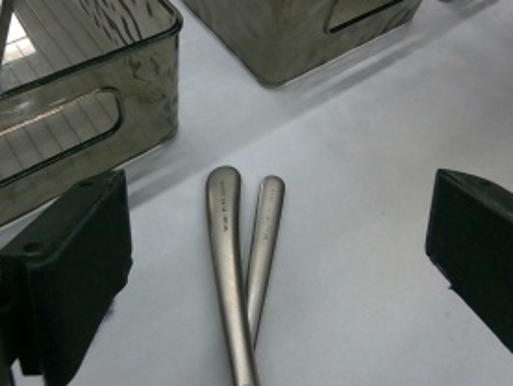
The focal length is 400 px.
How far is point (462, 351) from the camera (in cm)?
18.1
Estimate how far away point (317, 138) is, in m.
0.24
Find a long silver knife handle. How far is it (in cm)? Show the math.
Location: (271, 188)
Edges: (249, 326), (274, 176)
Size in the image = √((274 - 249)² + (326 - 176)²) = 152 px
Real size ≈ 7.6 cm
Depth = focal length × real size / size in the image = 400 × 7.6 / 152 = 20.0 cm
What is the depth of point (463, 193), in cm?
8.5
